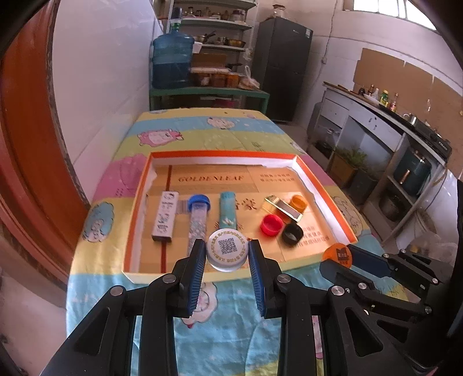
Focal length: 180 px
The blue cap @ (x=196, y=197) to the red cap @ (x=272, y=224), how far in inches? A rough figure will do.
4 in
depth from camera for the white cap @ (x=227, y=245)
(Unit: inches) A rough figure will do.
5 in
